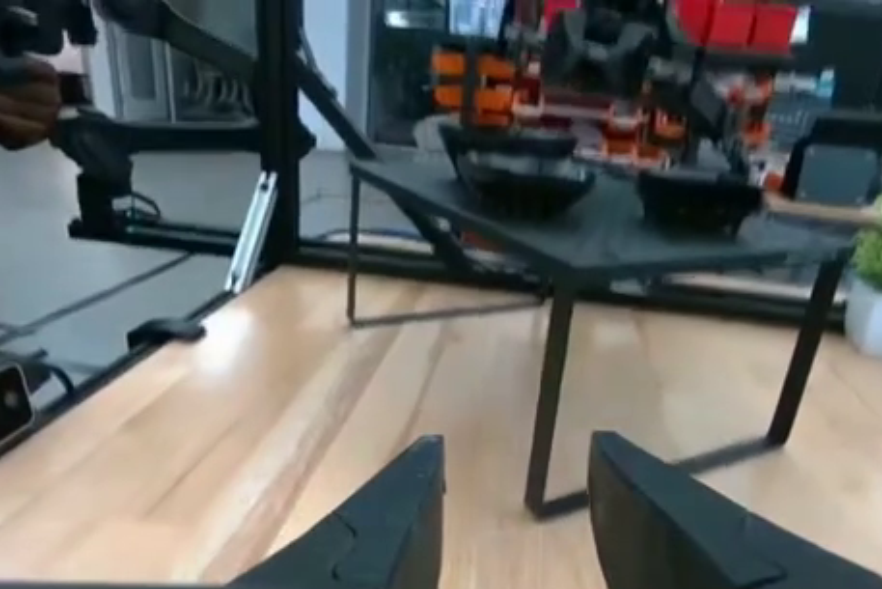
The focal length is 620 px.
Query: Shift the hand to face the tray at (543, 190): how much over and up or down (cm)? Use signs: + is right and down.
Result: [+4.8, -1.2]
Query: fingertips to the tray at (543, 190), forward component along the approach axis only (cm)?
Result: 31.2
